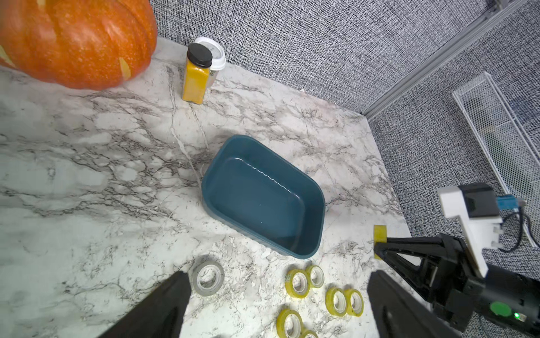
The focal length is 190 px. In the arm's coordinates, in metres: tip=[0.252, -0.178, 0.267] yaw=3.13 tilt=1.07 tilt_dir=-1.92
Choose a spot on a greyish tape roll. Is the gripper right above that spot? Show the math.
Greyish tape roll: pixel (208, 277)
Going straight down, the gripper lands at: (189, 283)
Error right in the picture ≈ 0.028 m
Error up in the picture ≈ 0.007 m
Picture right, in the arm's axes = (cos(yaw), sin(yaw)) = (cos(3.13), sin(3.13)) = (-1.000, 0.012)
Picture up, in the arm's axes = (-sin(yaw), cos(yaw)) = (-0.012, -1.000)
Move = error right · picture right + error up · picture up = 0.028 · (-1.000, 0.012) + 0.007 · (-0.012, -1.000) = (-0.028, -0.007) m
Target = tip + move = (0.252, -0.178) + (-0.028, -0.007) = (0.224, -0.185) m
Length of the move = √((-0.028)² + (-0.007)²) = 0.029 m
Lined up (within 0.02 m)? 0.029 ≥ 0.02, so no
